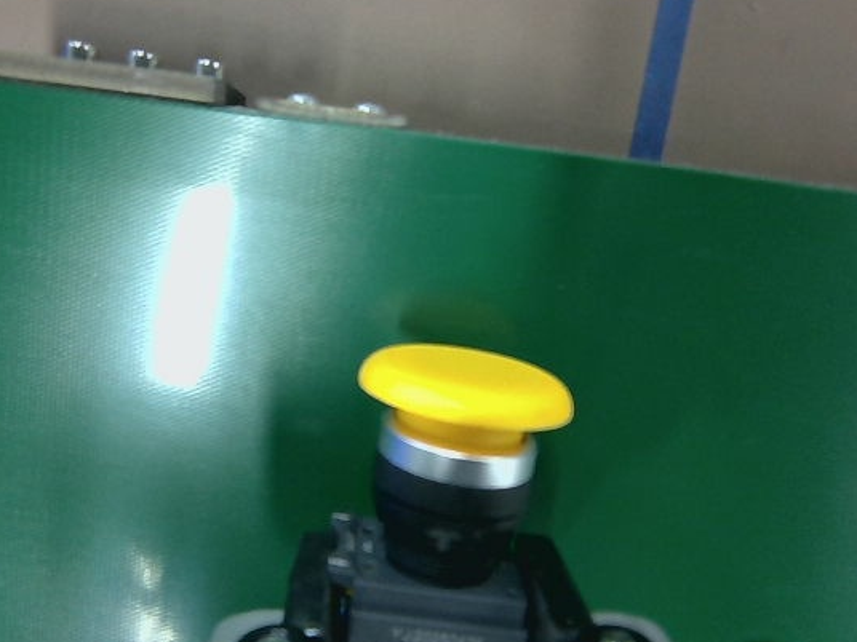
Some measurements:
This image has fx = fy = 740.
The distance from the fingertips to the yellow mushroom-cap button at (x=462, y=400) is 1.9 inches.
